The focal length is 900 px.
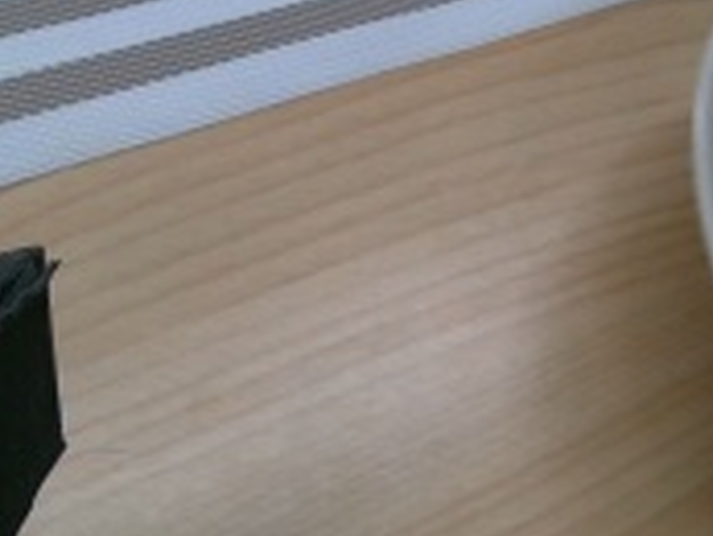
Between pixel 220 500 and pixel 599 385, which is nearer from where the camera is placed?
pixel 220 500

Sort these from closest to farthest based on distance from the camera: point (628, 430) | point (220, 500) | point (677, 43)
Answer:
point (220, 500), point (628, 430), point (677, 43)

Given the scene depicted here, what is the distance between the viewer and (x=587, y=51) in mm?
212

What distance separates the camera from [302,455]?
14.8cm

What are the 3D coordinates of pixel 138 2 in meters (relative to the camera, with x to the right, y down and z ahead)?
(-0.048, -0.059, 0.194)

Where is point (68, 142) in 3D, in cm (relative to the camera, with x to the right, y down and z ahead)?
(-5.6, -2.4, 17.1)

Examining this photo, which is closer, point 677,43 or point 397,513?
point 397,513

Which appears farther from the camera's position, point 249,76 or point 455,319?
point 249,76

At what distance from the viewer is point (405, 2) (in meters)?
0.210

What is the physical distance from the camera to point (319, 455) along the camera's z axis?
149 millimetres

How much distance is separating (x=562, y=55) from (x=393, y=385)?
0.097m

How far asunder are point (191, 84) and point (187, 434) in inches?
3.01

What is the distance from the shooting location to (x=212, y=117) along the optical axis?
7.12 inches

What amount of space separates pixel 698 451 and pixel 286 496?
75 mm

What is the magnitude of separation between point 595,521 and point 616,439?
0.016 metres

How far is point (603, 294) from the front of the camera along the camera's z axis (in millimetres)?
176

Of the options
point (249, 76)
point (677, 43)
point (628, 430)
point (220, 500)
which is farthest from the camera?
point (677, 43)

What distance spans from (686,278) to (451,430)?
0.205 ft

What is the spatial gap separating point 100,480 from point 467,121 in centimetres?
10.6

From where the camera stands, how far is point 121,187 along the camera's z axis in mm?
169

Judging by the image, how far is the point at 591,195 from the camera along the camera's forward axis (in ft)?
0.620

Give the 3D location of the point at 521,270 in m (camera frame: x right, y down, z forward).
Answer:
(0.032, 0.000, 0.176)

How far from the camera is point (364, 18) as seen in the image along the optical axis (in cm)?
20.5
